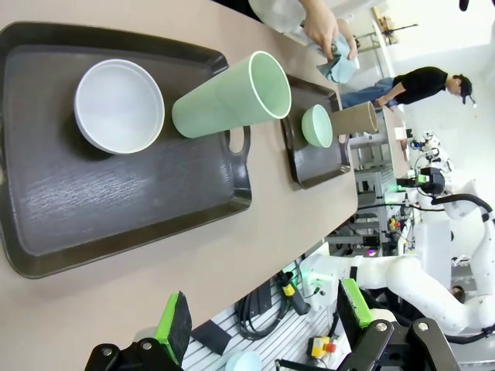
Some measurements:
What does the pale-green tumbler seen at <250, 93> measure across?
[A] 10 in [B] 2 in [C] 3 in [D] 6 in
[C] 3 in
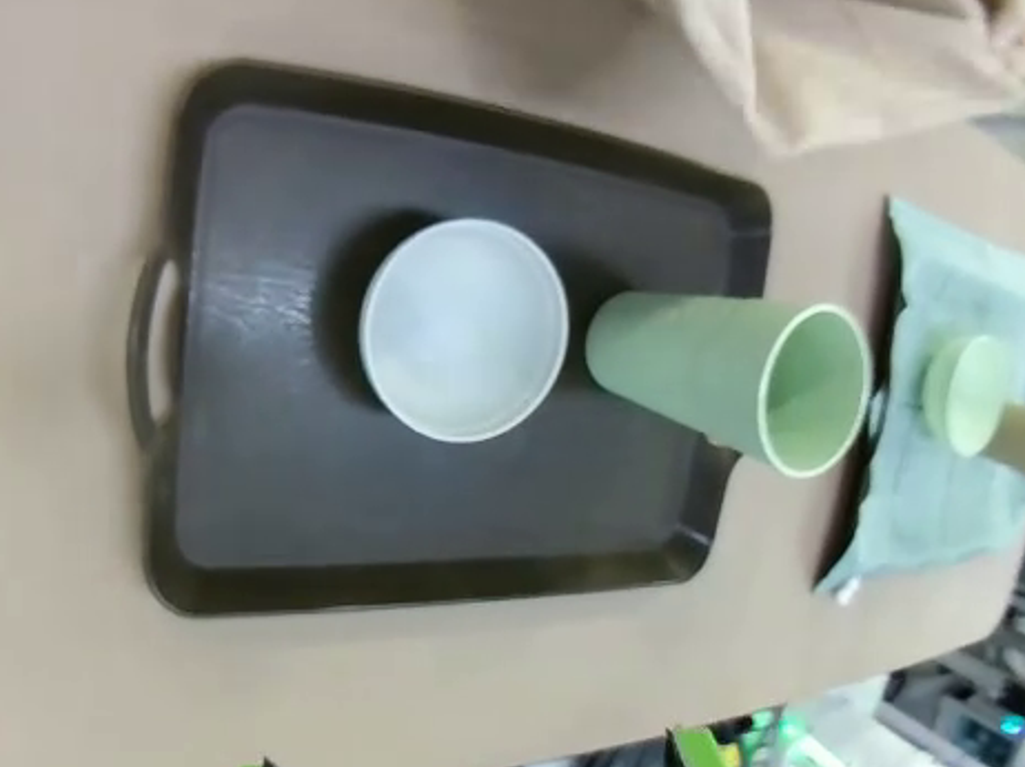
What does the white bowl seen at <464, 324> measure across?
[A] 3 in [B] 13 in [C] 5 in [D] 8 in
[C] 5 in
